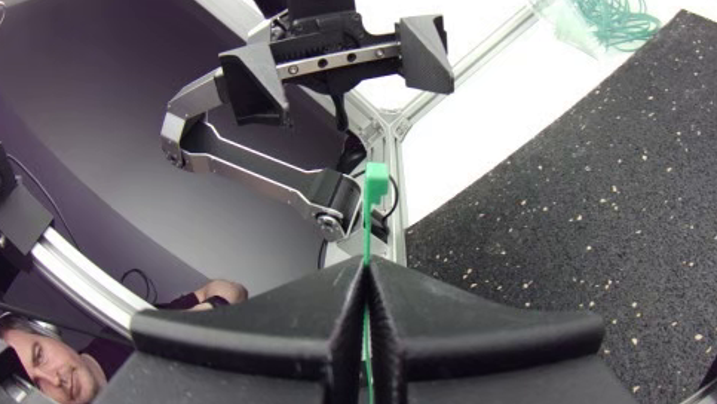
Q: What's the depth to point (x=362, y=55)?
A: about 0.208 meters
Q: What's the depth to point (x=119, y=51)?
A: about 1.426 meters
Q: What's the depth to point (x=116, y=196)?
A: about 1.148 meters
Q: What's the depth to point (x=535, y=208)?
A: about 0.358 meters
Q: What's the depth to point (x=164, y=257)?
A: about 1.211 meters
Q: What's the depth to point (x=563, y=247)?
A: about 0.299 meters
